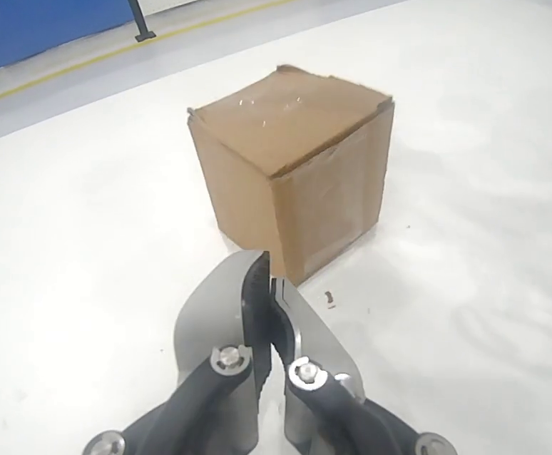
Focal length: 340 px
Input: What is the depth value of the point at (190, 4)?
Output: approximately 273.8 cm
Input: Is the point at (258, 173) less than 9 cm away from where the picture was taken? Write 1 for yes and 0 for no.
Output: 0
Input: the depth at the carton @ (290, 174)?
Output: approximately 15.3 cm
